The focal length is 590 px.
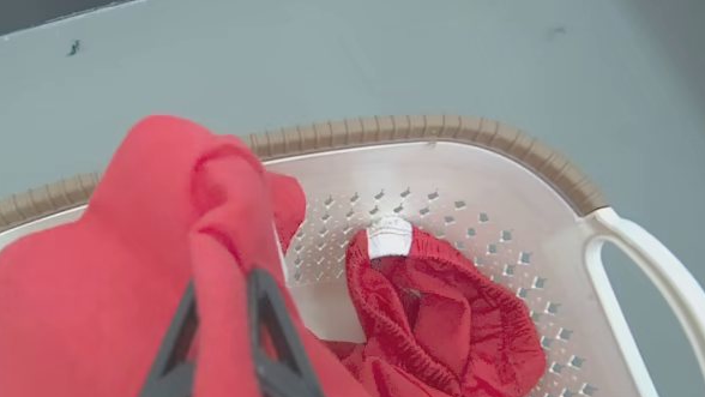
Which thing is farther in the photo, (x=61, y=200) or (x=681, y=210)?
(x=681, y=210)

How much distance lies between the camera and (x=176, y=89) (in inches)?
16.36

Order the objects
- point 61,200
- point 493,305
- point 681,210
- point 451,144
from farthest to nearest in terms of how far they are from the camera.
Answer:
1. point 681,210
2. point 493,305
3. point 451,144
4. point 61,200

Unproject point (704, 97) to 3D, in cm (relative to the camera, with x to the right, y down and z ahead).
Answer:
(25.3, -7.1, 48.7)

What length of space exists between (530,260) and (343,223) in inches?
3.53

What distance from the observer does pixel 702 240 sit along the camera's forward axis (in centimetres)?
43.8

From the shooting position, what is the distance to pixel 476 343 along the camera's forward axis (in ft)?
1.007

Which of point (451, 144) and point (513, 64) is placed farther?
point (513, 64)

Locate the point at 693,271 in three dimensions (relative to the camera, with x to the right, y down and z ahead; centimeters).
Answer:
(22.2, 5.0, 42.8)

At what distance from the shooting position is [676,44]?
19.78 inches

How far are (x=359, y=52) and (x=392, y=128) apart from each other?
0.718ft

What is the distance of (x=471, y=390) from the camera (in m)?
0.288

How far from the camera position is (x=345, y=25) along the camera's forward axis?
1.515 feet

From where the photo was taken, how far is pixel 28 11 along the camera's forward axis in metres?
0.406

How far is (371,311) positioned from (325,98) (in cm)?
18.2

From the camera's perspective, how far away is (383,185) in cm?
28.3

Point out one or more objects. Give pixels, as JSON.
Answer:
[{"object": "red garment", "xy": [60, 385]}]

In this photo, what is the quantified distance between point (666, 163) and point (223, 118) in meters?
0.311
